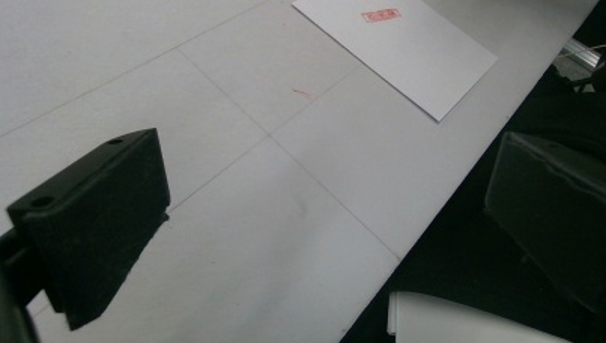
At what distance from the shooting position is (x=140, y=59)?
0.21m

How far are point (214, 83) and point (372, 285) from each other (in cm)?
15.8

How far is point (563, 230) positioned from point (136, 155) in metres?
0.10

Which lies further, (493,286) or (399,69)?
(399,69)

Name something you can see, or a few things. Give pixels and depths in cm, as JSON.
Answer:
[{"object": "white sheet", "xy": [396, 47], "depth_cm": 26.0}]

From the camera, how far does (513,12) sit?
1.020ft

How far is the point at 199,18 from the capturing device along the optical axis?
0.24 metres

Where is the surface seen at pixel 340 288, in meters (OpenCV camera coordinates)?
(0.020, 0.062, 0.172)

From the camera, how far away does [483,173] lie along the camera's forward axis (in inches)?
9.30

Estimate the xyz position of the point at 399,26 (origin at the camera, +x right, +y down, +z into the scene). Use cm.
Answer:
(8.1, -12.2, 27.2)

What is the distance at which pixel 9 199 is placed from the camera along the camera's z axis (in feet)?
0.53

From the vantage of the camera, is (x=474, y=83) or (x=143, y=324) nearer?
(x=143, y=324)

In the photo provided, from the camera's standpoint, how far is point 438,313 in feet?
0.68

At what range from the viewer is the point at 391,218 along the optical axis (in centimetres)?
19.4

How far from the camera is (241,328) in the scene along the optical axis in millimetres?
156

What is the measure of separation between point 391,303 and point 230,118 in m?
0.15

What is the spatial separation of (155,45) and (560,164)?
9.10 inches

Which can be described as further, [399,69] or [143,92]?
[399,69]
